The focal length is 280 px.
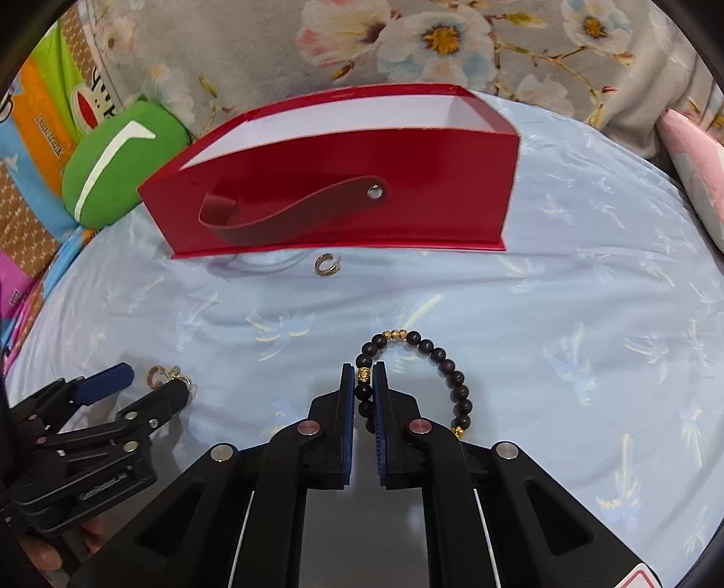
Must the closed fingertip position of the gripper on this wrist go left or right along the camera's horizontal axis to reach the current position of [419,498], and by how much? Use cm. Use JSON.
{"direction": "right", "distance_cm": 2.4}

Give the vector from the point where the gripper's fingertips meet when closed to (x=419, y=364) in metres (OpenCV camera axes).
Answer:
(0.029, -0.004, 0.017)

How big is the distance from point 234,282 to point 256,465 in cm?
17.4

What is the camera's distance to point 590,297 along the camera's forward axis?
0.152m

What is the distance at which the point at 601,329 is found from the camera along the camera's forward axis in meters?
0.136

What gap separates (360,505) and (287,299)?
0.137 metres

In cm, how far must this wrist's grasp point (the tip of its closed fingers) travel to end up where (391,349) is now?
3.0

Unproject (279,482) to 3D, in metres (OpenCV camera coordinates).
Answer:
(-0.019, 0.041, 0.053)

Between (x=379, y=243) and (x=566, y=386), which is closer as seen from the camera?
(x=566, y=386)

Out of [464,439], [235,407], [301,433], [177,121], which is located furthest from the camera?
[177,121]

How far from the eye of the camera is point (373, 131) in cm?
14.4

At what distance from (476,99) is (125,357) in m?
0.419

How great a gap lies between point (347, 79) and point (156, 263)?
0.460 metres

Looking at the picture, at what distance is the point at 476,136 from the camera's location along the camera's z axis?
136 mm

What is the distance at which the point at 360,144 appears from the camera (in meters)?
0.152

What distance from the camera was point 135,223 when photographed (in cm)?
36.3

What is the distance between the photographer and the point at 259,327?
0.177 meters

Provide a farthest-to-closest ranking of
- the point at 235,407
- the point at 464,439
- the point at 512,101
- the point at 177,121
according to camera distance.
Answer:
1. the point at 177,121
2. the point at 512,101
3. the point at 235,407
4. the point at 464,439

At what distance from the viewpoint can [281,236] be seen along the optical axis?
7.31 inches

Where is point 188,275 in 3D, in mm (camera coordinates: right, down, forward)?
(-168, -27, 229)

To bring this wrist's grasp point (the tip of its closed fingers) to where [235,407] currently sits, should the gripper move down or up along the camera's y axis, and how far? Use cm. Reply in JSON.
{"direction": "down", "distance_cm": 2.3}

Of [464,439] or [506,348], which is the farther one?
[506,348]

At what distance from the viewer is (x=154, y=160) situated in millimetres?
428

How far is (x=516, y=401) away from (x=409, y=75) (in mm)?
542

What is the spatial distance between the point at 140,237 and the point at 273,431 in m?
0.385

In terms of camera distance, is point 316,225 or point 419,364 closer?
point 419,364

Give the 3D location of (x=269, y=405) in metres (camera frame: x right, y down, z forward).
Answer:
(-0.052, 0.056, 0.140)
